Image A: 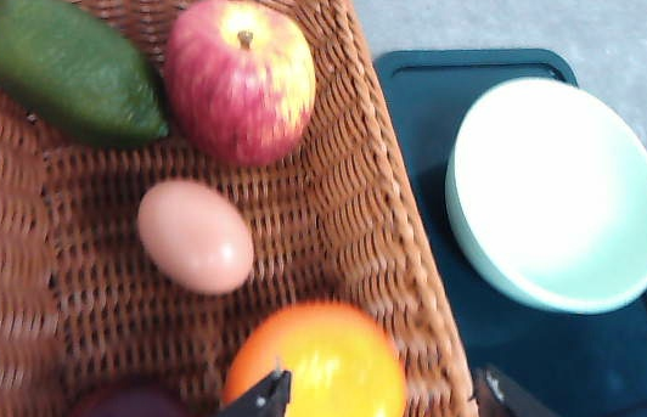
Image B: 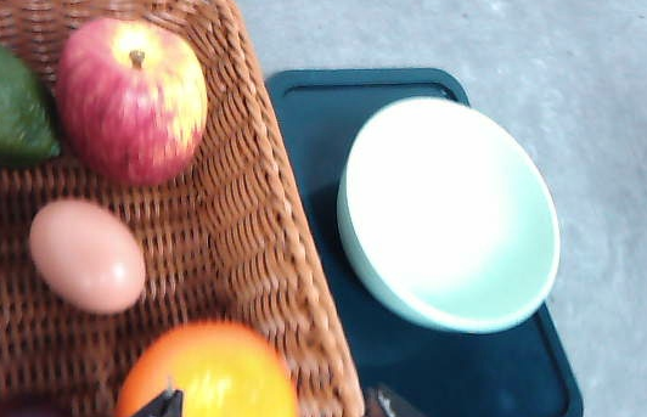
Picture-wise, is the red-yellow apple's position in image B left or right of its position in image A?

left

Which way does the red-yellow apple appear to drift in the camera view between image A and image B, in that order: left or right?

left

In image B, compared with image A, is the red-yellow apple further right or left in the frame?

left

